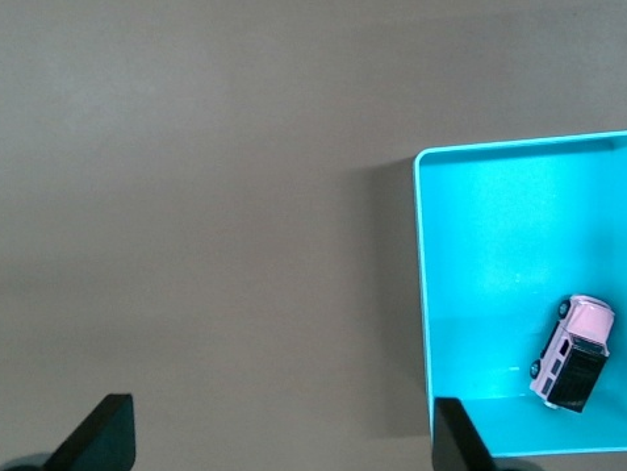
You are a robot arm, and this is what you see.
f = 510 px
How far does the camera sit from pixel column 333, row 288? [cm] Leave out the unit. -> 60.1
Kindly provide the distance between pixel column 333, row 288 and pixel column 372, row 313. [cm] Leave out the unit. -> 5.6
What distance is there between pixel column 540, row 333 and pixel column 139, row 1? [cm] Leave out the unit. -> 59.3
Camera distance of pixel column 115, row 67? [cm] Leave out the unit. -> 56.8
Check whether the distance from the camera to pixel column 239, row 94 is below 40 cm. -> No
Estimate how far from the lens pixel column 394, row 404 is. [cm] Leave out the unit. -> 62.4
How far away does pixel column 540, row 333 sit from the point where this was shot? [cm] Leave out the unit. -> 59.7
